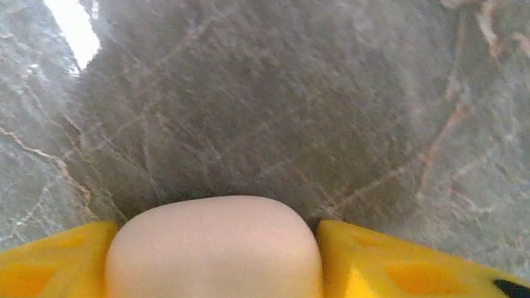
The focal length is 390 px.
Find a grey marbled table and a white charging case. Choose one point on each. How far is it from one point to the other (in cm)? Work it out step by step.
Grey marbled table: pixel (223, 8), depth ≈ 7.0 cm
White charging case: pixel (213, 265), depth ≈ 7.2 cm
Gap across the image ≈ 4.7 cm
Depth gap = 7.2 - 7.0 = 0.2 cm
Total distance = √(gap across the image² + depth gap²) = √(4.7² + 0.2²) = 4.7 cm
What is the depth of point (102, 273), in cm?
8.0
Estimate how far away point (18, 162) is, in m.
0.088
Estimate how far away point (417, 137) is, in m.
0.079
